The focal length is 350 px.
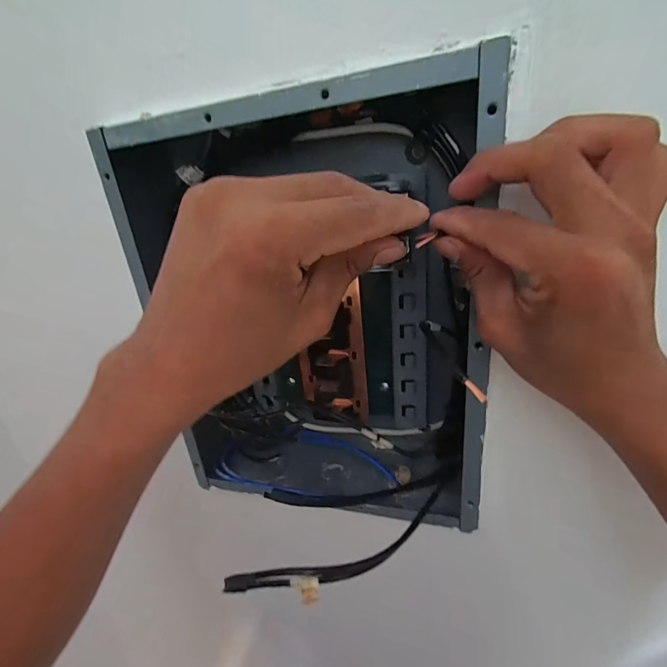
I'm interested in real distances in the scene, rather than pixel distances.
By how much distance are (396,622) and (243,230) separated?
1.64 m

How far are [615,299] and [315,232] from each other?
0.11 metres

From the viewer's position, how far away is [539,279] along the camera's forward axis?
143mm

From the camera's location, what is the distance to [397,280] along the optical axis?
0.27 meters

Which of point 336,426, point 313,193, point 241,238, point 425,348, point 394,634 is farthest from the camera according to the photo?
point 394,634

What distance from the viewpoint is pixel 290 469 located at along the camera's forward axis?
34.9cm

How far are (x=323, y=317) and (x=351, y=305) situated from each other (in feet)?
0.48

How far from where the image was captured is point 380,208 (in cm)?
13.5

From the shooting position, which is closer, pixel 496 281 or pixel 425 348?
pixel 496 281

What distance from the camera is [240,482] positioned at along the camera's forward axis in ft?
1.07

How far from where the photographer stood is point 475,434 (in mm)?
234

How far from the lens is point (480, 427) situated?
23.2 cm

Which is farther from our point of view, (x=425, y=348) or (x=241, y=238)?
(x=425, y=348)

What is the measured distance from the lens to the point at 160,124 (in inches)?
8.49

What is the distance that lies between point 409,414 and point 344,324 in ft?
0.32

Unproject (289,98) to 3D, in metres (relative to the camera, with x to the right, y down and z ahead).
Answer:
(-0.024, -0.127, 0.191)

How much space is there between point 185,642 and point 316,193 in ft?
3.51

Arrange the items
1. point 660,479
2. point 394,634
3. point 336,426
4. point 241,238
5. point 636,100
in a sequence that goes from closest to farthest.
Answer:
point 241,238, point 660,479, point 336,426, point 636,100, point 394,634

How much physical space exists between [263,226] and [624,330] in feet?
0.47

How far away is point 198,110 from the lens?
0.21 metres

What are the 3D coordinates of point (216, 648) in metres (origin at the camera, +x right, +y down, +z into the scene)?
(-0.285, 0.767, 0.858)

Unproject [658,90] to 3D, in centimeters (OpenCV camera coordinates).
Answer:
(36.6, -27.4, 39.6)

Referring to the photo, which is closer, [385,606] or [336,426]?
[336,426]
